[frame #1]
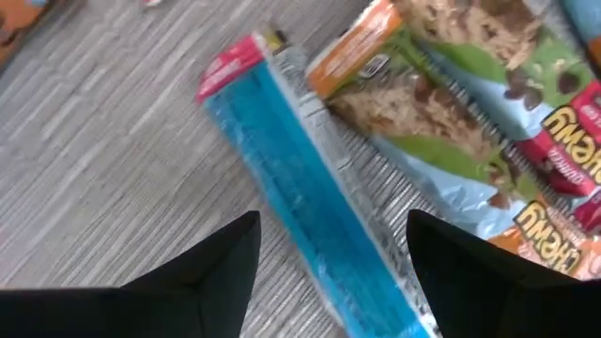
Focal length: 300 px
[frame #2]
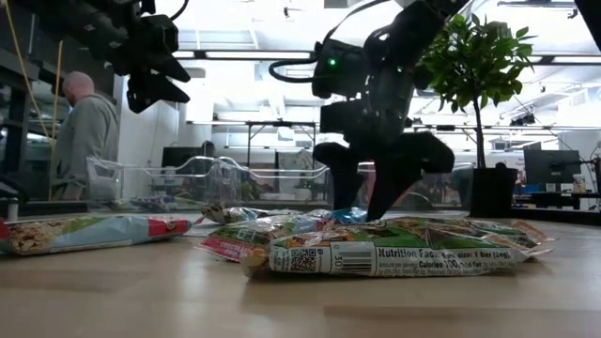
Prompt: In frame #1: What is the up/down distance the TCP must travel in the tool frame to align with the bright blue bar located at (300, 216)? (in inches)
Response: up 0.3 in

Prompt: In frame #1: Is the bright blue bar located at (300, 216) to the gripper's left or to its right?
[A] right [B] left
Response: B

